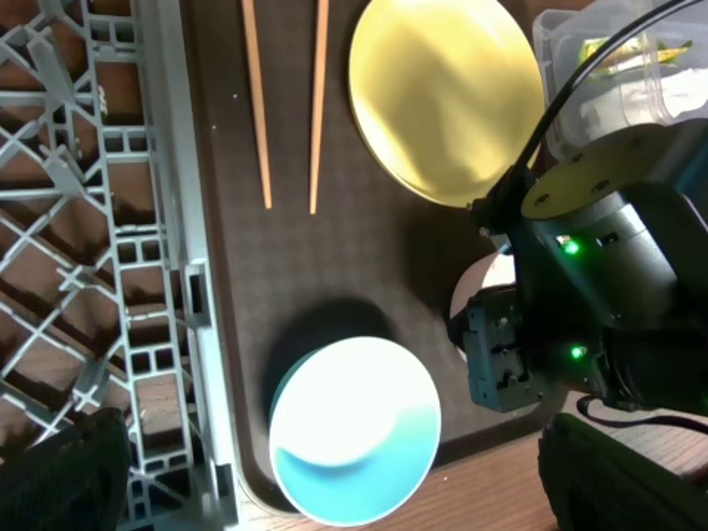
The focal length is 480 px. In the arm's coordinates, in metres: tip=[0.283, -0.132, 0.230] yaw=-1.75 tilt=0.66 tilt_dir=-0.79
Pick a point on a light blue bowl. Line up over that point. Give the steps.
Light blue bowl: at (354, 432)
Spot straight below the gripper: (211, 355)
Offset right in the picture: about 0.121 m
Offset up in the picture: about -0.071 m
Picture right, in the arm's axes = (cos(yaw), sin(yaw)) = (cos(-1.75), sin(-1.75)) = (-0.178, -0.984)
Picture up, in the arm's axes = (-sin(yaw), cos(yaw)) = (0.984, -0.178)
Move = offset right * picture right + offset up * picture up = 0.121 * (-0.178, -0.984) + (-0.071) * (0.984, -0.178) = (-0.091, -0.106) m
Goal = tip + move = (0.283, -0.132) + (-0.091, -0.106) = (0.192, -0.238) m
Distance to move = sqrt((-0.091)^2 + (-0.106)^2) = 0.140 m
Lined up before the move (within 0.02 m)? 0.140 >= 0.02, so no
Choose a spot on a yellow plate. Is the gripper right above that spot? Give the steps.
Yellow plate: at (446, 87)
Spot straight below the gripper: (211, 355)
Offset right in the picture: about 0.196 m
Offset up in the picture: about 0.201 m
Picture right, in the arm's axes = (cos(yaw), sin(yaw)) = (cos(-1.75), sin(-1.75)) = (-0.178, -0.984)
Picture up, in the arm's axes = (-sin(yaw), cos(yaw)) = (0.984, -0.178)
Move = offset right * picture right + offset up * picture up = 0.196 * (-0.178, -0.984) + 0.201 * (0.984, -0.178) = (0.163, -0.229) m
Goal = tip + move = (0.283, -0.132) + (0.163, -0.229) = (0.446, -0.361) m
Distance to move = sqrt(0.163^2 + (-0.229)^2) = 0.281 m
Lined up (within 0.02 m)? 0.281 >= 0.02, so no
